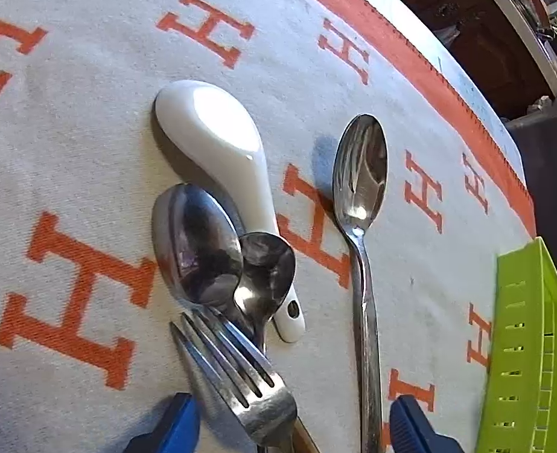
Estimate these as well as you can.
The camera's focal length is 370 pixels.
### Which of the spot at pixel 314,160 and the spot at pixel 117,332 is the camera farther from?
The spot at pixel 314,160

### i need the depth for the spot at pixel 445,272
0.235 meters

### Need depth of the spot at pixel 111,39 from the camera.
0.139 meters

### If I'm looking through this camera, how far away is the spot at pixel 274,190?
0.165 meters

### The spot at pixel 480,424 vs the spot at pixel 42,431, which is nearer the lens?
The spot at pixel 42,431

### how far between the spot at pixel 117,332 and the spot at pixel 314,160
0.123 meters

